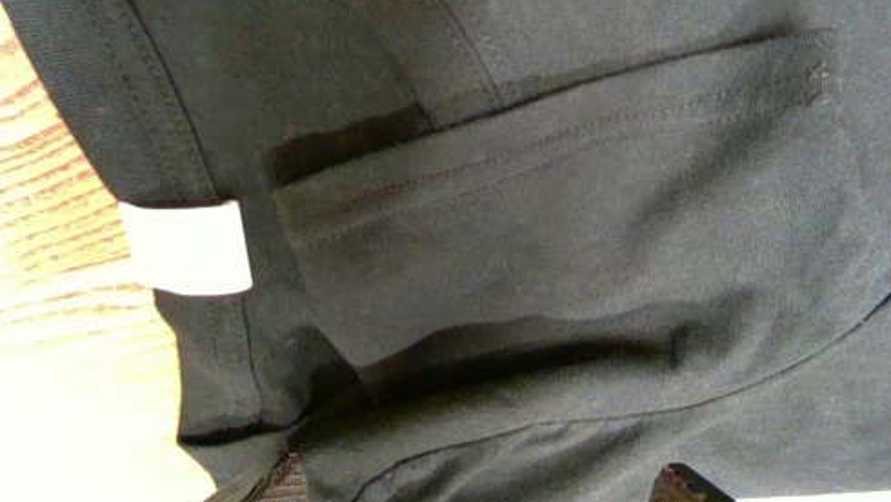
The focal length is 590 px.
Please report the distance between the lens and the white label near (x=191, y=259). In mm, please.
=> Around 180 millimeters
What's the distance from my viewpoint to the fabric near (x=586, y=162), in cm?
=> Around 16.8 centimeters
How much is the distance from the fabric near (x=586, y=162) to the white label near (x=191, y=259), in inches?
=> Around 4.8 inches
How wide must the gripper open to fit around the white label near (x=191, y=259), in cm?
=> Around 3.5 centimeters
